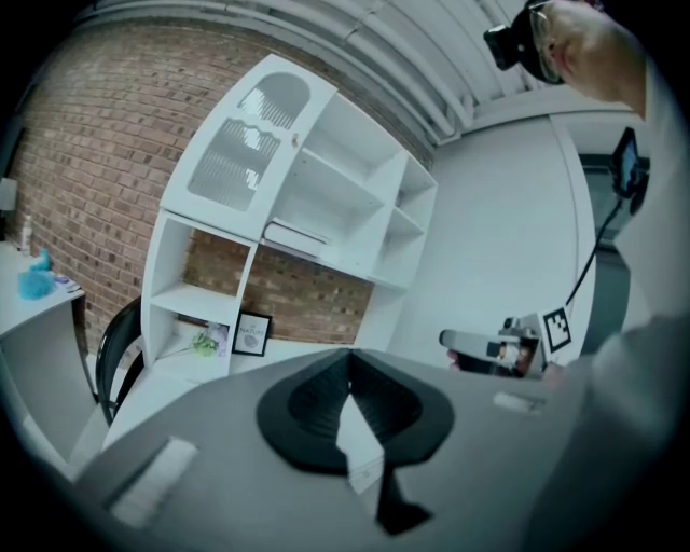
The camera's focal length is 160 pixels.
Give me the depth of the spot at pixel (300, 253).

49.1cm

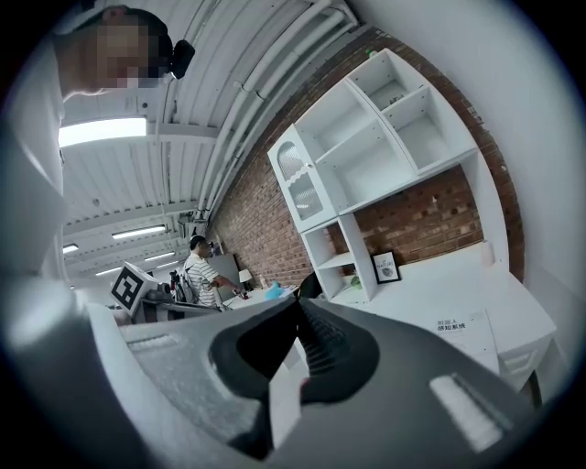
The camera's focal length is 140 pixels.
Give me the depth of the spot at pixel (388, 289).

68.4cm

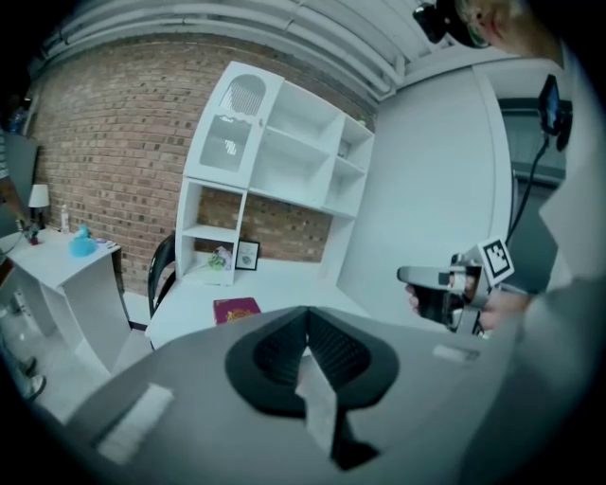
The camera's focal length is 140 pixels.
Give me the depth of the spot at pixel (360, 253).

122.4cm

